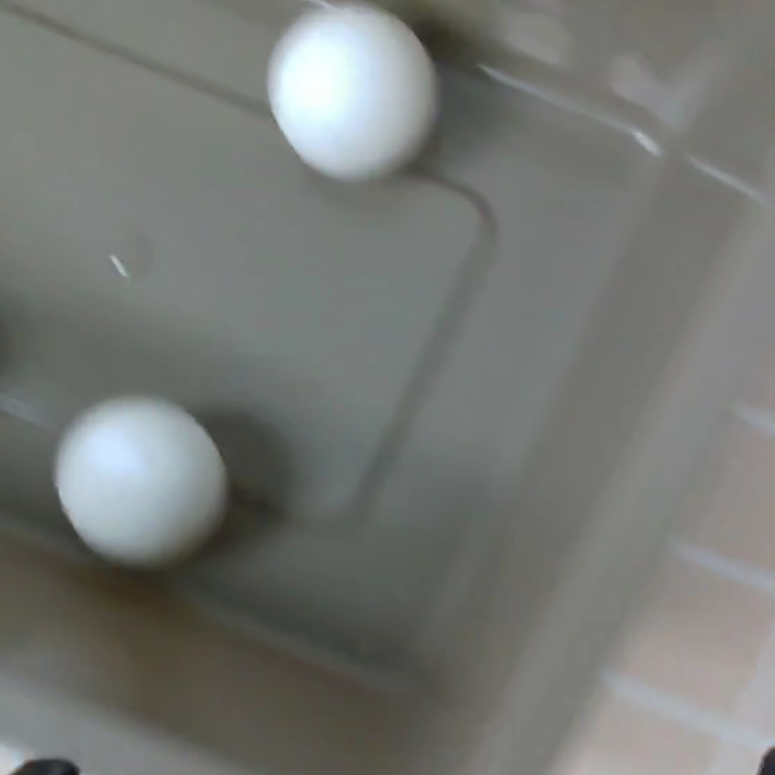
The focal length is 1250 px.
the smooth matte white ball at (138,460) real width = 38mm
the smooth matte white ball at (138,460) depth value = 291mm
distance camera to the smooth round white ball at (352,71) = 295mm
